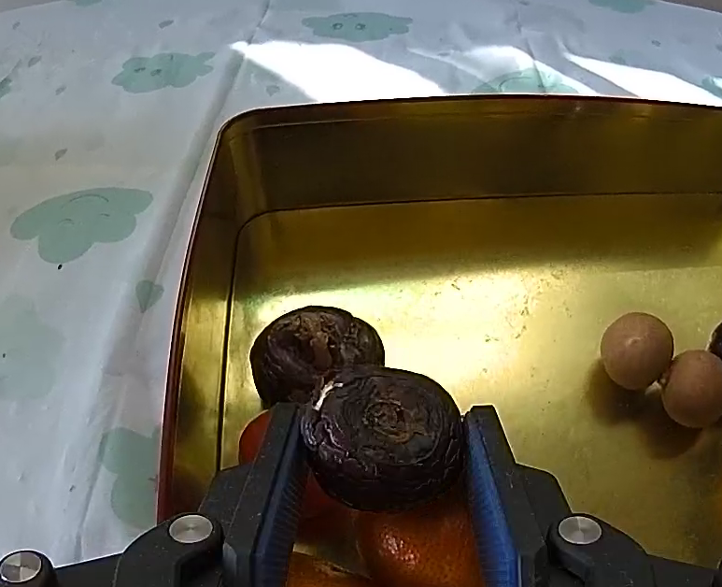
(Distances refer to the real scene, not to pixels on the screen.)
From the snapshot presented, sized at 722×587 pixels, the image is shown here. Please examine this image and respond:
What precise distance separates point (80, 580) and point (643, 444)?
0.16 meters

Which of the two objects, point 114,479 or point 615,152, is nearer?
point 114,479

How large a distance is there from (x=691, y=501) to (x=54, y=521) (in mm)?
192

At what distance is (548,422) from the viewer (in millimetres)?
166

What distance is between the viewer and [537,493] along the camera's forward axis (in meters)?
0.09

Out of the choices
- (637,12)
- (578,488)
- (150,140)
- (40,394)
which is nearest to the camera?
(578,488)

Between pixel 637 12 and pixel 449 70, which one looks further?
pixel 637 12

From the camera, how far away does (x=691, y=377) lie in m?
0.15

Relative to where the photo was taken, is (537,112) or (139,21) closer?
(537,112)

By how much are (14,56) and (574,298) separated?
0.41 meters

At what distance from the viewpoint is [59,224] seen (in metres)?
0.23

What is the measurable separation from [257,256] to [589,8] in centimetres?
31.0

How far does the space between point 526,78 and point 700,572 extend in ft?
0.91

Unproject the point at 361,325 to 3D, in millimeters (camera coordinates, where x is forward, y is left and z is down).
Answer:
(170, 0, 10)

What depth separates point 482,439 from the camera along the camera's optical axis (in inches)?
4.12

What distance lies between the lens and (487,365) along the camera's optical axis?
7.11 inches

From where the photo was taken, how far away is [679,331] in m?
0.18

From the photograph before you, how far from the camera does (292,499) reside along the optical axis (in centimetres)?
9.9

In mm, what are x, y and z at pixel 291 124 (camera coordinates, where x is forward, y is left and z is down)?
(192, 24, -58)

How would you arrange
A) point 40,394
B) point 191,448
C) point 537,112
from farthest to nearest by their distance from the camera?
point 537,112 → point 40,394 → point 191,448

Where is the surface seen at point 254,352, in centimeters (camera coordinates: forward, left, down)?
(16.3, 3.1, 1.7)

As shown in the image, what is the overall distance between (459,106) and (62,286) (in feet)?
0.54

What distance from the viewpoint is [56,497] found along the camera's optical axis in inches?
5.96
